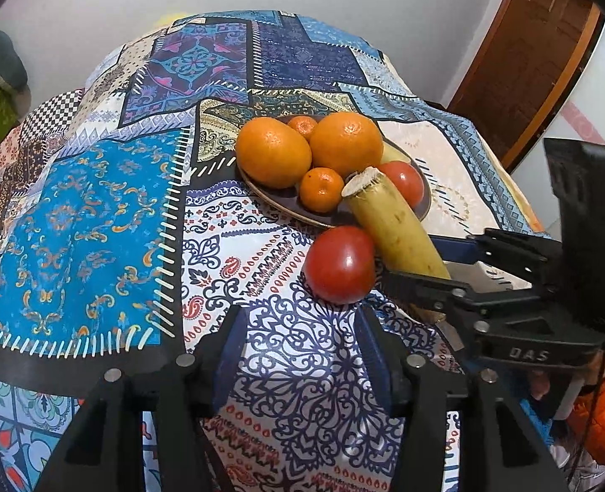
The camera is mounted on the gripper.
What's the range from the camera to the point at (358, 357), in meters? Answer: 0.142 m
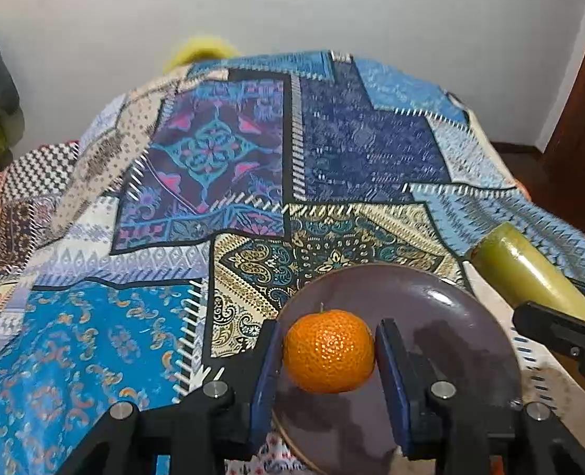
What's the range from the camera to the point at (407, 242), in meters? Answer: 0.320 m
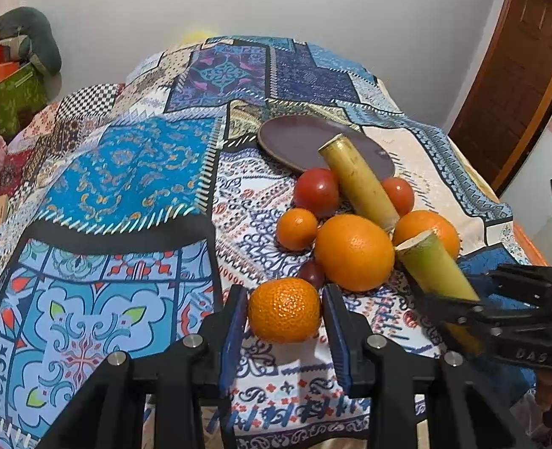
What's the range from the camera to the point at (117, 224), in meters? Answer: 0.215 m
